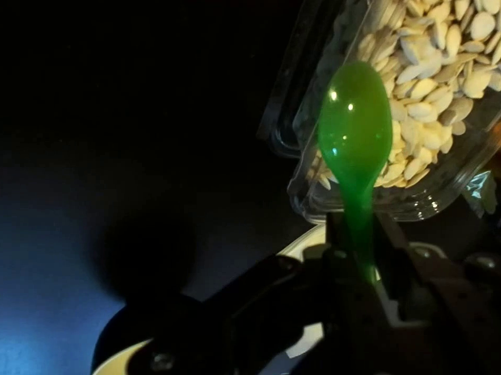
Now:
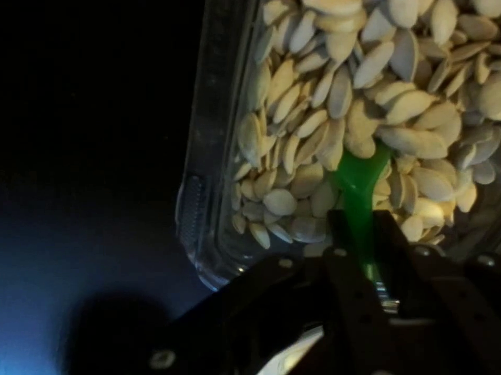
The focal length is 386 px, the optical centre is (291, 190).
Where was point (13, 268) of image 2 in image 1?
[92, 192]
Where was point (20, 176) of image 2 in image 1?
[116, 102]
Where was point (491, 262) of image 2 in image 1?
on the gripper
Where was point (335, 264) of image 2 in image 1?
on the gripper
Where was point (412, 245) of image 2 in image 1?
on the gripper
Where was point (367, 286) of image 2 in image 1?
on the gripper
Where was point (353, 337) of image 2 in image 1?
on the gripper
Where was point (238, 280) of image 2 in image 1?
on the gripper
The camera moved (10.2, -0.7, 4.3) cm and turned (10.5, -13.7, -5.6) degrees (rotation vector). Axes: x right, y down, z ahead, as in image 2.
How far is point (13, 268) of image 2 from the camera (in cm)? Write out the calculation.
Match in image 1: (92, 192)
Lens distortion: small
Corrected for the turn = (92, 192) rotated by (-10.5, 13.7, 5.6) degrees = (193, 247)
Disparity in x = 193 - 13 = 180 px
Pixels from centre = 193 - 291 = -98 px
Depth = (focal length · move right - pixels from centre · move ahead) / disparity = (386 · 10.2 - (-98) · 4.3) / 180 = (3937.2 - (-421.4)) / 180 = 4358.6 / 180 = 24.2 cm
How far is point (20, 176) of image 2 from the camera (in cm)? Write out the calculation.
Match in image 1: (116, 102)
Lens distortion: small
Corrected for the turn = (116, 102) rotated by (-10.5, 13.7, 5.6) degrees = (226, 167)
Disparity in x = 226 - 20 = 206 px
Pixels from centre = 226 - 291 = -65 px
Depth = (focal length · move right - pixels from centre · move ahead) / disparity = (386 · 10.2 - (-65) · 4.3) / 206 = (3937.2 - (-279.5)) / 206 = 4216.7 / 206 = 20.5 cm
